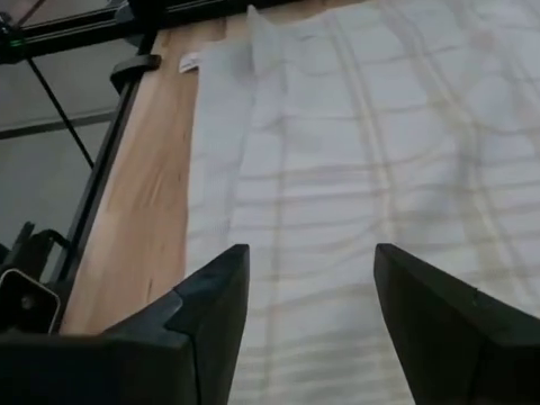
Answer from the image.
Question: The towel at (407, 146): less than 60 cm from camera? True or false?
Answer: true

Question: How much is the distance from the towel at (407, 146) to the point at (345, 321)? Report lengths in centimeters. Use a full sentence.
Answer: Measured in 3D, the distance from the towel at (407, 146) to the point at (345, 321) is 14.0 cm.

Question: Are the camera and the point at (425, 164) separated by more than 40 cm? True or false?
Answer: false

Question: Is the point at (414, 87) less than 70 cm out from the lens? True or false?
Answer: true

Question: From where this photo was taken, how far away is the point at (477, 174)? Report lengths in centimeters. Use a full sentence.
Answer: The distance between the lens and the point at (477, 174) is 23.5 cm.

